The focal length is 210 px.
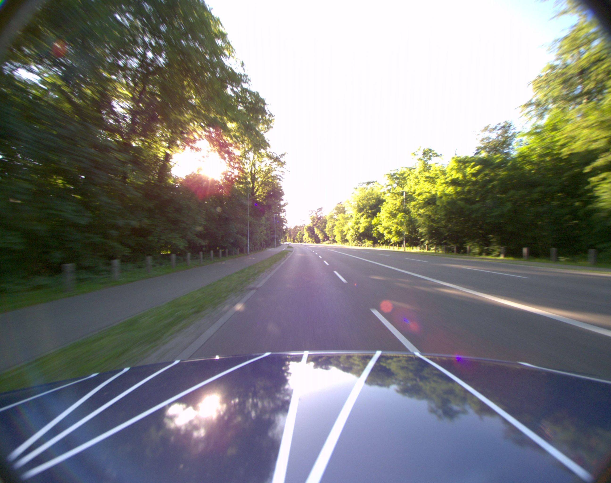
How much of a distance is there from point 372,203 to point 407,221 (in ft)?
73.4

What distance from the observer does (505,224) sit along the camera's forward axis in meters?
16.4

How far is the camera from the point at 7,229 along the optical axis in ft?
17.2

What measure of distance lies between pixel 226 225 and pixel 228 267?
6.23m

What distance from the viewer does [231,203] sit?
1918 cm

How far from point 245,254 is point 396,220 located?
22940mm

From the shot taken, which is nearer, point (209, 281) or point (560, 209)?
point (209, 281)

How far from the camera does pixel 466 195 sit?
18.4 m

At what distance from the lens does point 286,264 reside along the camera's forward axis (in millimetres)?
16026

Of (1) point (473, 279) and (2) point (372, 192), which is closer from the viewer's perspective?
(1) point (473, 279)

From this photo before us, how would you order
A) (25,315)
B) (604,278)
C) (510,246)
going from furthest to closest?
(510,246) > (604,278) > (25,315)

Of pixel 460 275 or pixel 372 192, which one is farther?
pixel 372 192

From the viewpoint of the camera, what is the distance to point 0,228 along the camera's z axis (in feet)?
17.2

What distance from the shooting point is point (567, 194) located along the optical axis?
14927mm

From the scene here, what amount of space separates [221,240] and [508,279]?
18520 mm

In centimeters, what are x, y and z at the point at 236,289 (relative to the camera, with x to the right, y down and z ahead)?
(-244, 159, 749)

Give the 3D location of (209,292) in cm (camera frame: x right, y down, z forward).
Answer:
(-326, 162, 717)

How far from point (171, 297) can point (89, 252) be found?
5.98m

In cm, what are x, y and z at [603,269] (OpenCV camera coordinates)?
(1489, 127, 1076)

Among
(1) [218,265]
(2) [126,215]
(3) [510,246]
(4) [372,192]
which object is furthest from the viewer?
(4) [372,192]

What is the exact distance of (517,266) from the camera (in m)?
11.1

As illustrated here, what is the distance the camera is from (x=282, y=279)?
31.9 feet

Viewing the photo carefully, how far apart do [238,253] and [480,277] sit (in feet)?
66.1
